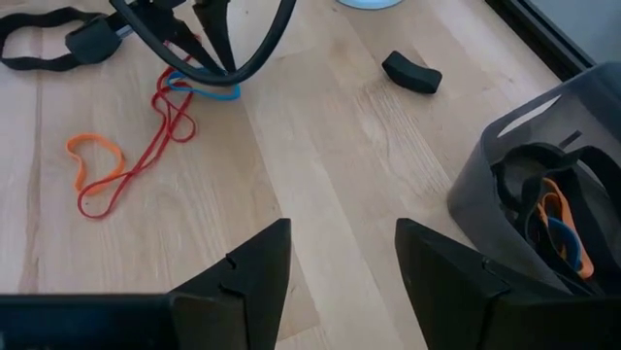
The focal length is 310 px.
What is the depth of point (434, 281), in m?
0.079
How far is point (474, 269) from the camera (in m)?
0.068
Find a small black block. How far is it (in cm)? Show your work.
Location: (417, 78)
Opposite edges: (384, 62), (438, 87)
Span in the image = sqrt((438 - 384)^2 + (87 - 62)^2) = 60 px
Actual span: about 5.5 cm
Distance = focal length * actual span / span in the image = 310 * 5.5 / 60 = 28.4 cm
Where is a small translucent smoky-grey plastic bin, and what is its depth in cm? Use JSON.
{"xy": [574, 112], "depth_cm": 24.1}
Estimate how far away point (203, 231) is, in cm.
24.3
